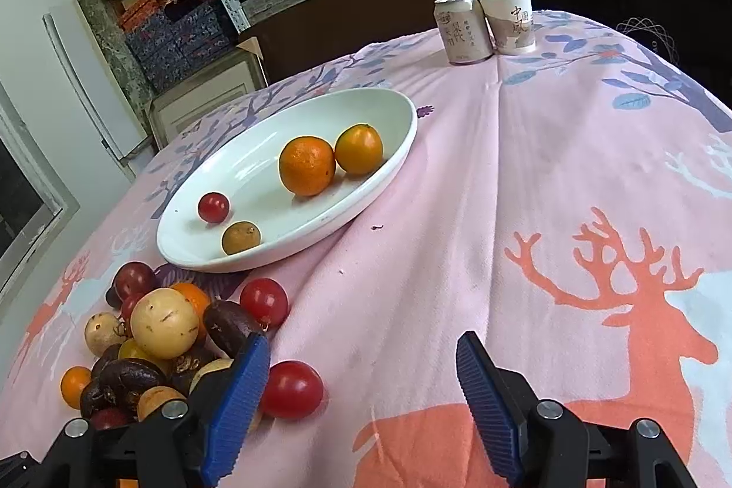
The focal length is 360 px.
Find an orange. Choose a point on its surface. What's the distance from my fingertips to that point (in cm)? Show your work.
Where the fingertips would meet: pixel (367, 346), depth ~ 12.9 cm
Orange: pixel (304, 165), depth ~ 26.1 cm
Forward = object depth - fingertip depth = 26.1 - 12.9 = 13.2 cm
Right of the fingertips ~ -4.5 cm
Down from the fingertips ~ -9.7 cm
Straight-line distance = sqrt(forward**2 + right**2 + down**2) = sqrt(13.2**2 + (-4.5)**2 + (-9.7)**2) = 17.0 cm
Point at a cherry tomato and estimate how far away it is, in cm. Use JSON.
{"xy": [295, 388], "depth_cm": 14.8}
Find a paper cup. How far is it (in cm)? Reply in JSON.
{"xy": [507, 6], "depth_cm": 33.9}
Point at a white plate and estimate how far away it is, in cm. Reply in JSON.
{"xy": [239, 170], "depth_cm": 38.1}
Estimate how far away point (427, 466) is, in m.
0.118
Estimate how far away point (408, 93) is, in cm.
40.1
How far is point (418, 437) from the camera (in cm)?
12.9
